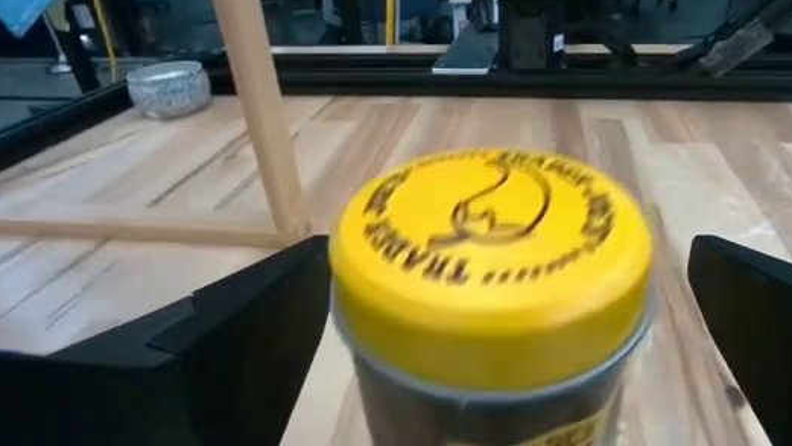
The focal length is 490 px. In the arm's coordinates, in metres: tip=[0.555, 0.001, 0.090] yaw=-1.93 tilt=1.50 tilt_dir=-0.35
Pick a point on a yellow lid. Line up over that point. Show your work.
Yellow lid: at (470, 309)
Where the gripper would land: below the picture
Gap right in the picture ~ -0.009 m
Gap up in the picture ~ -0.045 m (measured parallel to the ground, though from here the point appears above the landing spot)
Picture right, in the arm's axes = (cos(yaw), sin(yaw)) = (cos(-1.93), sin(-1.93)) = (-0.352, -0.936)
Picture up, in the arm's axes = (-sin(yaw), cos(yaw)) = (0.936, -0.352)
Move = gap right * picture right + gap up * picture up = -0.009 * (-0.352, -0.936) + (-0.045) * (0.936, -0.352) = (-0.039, 0.024) m
New position = tip + move = (0.555, 0.001) + (-0.039, 0.024) = (0.516, 0.025) m
Distance to move = sqrt((-0.039)**2 + 0.024**2) = 0.046 m
Lined up before moving (within 0.02 m)? 0.046 >= 0.02, so no
